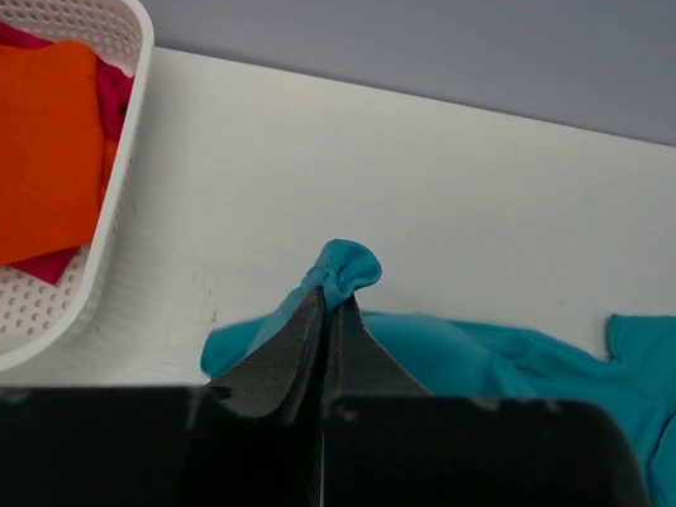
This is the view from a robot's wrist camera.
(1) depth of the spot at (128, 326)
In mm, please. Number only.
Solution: 433
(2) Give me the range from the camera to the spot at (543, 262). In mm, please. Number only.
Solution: 502
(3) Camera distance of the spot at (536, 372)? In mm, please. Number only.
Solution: 458
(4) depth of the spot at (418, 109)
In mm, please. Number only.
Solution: 551
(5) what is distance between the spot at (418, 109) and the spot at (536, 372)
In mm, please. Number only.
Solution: 302
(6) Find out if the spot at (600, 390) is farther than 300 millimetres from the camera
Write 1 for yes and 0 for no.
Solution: 1
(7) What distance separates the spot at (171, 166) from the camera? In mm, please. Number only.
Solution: 491
